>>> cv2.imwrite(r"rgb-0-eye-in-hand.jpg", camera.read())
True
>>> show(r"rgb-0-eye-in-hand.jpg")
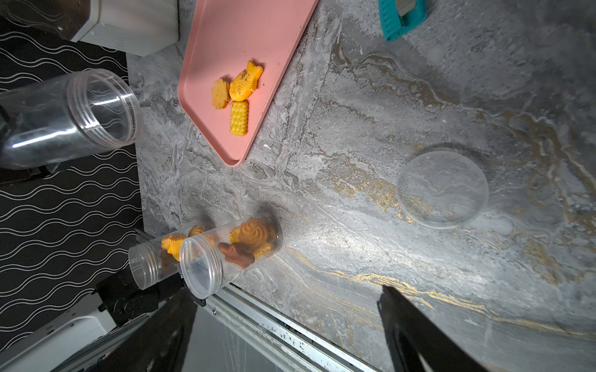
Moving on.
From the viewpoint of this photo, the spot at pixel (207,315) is 0.458 meters away.
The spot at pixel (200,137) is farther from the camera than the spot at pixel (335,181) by 0.157 meters.
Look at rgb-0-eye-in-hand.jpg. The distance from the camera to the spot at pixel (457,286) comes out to 0.187 meters.
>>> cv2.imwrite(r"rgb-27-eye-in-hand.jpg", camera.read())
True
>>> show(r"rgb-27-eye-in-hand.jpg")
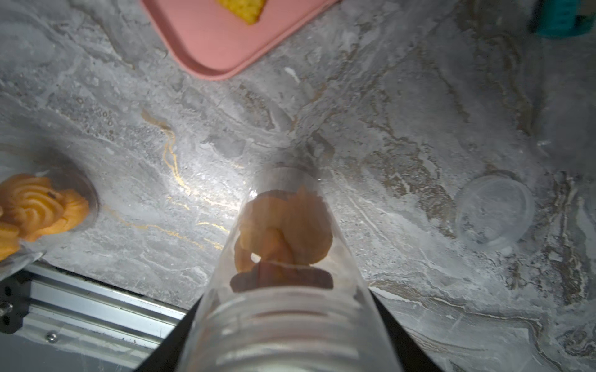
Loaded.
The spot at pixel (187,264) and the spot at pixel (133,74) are 0.163 meters apart.
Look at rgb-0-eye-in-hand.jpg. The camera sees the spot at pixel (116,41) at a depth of 0.393 meters.
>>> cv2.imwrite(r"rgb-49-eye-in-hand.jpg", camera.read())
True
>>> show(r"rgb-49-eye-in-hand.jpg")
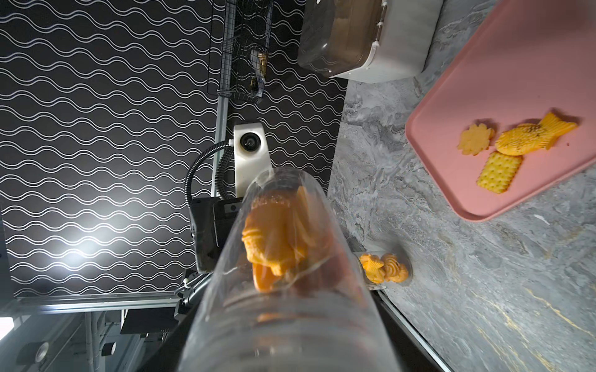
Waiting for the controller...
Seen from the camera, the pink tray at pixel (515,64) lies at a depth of 0.267 meters.
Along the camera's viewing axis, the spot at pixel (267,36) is 0.619 meters out.
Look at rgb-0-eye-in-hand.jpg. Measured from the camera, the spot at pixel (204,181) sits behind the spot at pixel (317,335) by 0.123 meters.
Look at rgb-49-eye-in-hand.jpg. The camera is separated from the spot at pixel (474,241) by 0.300 meters.
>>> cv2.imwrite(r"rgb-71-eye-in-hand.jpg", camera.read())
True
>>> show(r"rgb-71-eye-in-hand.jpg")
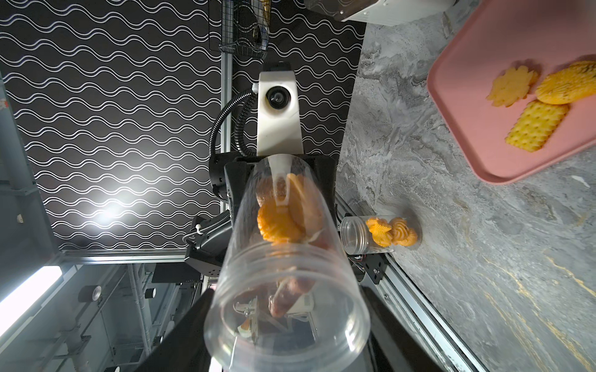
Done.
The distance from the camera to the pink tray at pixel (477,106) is 0.292 meters.
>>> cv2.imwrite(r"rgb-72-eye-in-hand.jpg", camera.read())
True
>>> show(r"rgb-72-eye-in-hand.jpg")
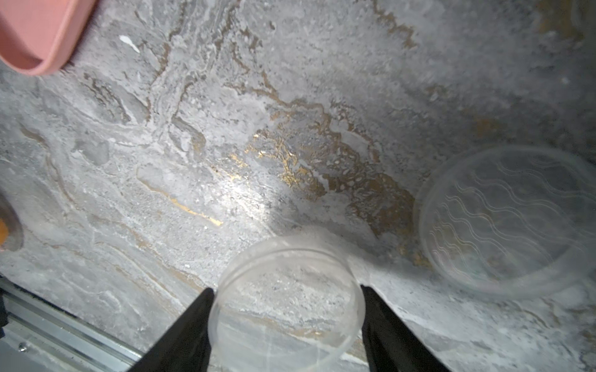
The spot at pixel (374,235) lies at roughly 0.112 meters from the camera.
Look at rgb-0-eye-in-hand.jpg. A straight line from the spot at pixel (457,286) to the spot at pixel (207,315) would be 0.466 meters long.
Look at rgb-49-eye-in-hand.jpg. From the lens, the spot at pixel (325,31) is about 0.362 meters away.
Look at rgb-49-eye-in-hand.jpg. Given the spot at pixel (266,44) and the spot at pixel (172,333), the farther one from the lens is the spot at pixel (266,44).
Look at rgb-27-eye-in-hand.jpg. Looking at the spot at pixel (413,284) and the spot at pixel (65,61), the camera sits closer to the spot at pixel (65,61).
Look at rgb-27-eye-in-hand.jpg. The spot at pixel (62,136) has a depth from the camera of 0.178 meters.
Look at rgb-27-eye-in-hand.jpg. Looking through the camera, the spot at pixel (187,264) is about 0.208 meters away.
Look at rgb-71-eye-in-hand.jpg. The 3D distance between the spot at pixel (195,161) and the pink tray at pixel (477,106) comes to 0.696 meters.
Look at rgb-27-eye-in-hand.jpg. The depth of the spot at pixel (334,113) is 0.173 meters.
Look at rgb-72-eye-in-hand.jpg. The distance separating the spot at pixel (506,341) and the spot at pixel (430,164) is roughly 0.097 meters.
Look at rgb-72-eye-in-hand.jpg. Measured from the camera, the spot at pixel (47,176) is 0.168 meters away.
